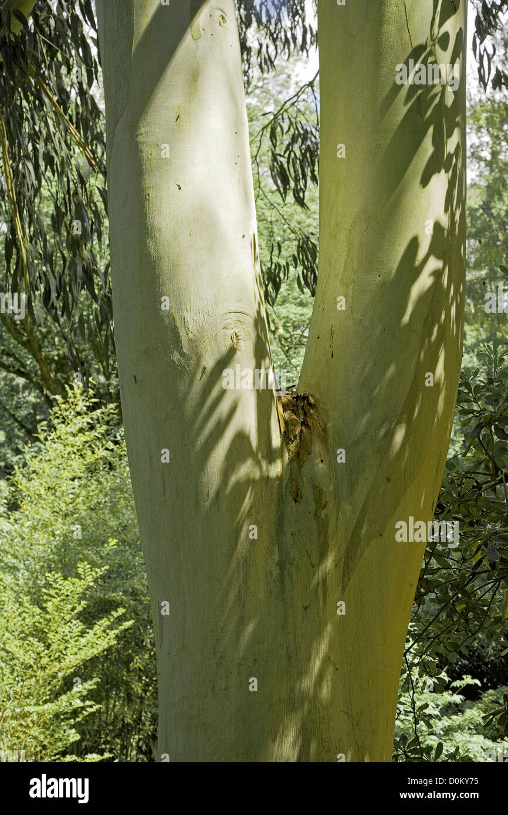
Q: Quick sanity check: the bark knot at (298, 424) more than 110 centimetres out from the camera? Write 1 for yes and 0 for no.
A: 1
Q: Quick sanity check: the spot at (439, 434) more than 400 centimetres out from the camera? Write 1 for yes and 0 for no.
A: 0
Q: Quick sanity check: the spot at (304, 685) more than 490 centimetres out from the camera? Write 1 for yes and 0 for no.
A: 0
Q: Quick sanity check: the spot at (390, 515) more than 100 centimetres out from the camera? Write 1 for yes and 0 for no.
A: 1
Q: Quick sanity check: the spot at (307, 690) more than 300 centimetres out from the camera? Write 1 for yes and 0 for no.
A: 0
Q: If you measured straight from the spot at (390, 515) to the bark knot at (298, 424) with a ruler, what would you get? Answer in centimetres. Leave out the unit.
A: 26.6
